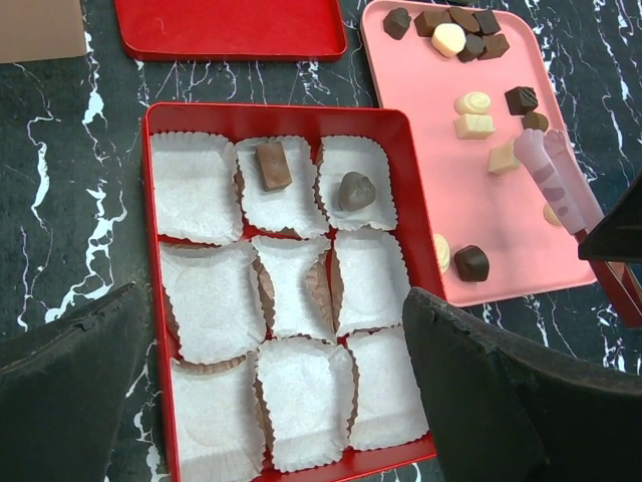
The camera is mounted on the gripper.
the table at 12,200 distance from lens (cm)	28
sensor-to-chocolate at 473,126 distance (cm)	43
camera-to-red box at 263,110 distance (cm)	31
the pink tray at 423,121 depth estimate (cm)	43
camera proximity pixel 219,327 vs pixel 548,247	pixel 219,327
